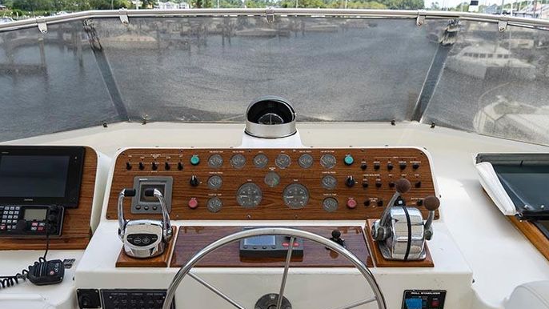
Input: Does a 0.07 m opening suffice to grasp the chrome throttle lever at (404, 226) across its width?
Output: no
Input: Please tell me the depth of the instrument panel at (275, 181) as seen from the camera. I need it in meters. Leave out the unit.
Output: 1.62
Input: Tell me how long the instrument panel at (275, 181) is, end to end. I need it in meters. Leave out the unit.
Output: 0.91
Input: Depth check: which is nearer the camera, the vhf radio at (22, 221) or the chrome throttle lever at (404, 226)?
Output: chrome throttle lever
